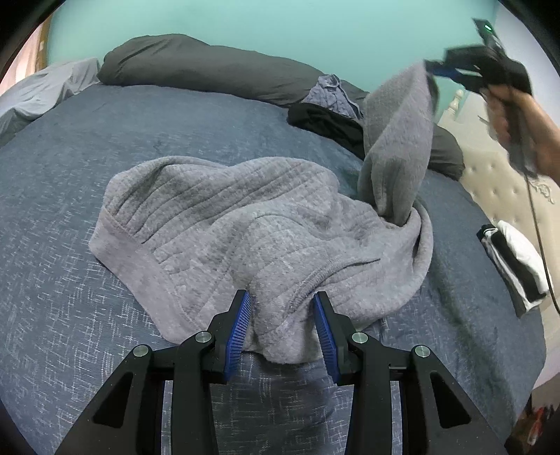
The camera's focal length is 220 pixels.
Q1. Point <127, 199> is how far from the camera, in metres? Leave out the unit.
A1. 0.150

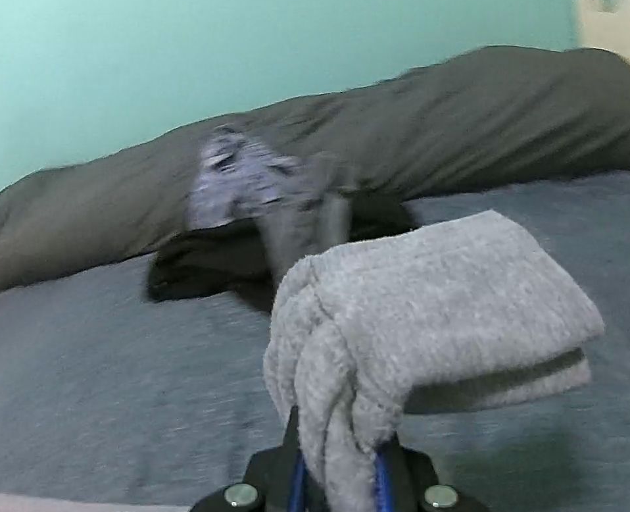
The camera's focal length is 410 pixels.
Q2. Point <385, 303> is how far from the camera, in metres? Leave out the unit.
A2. 0.104

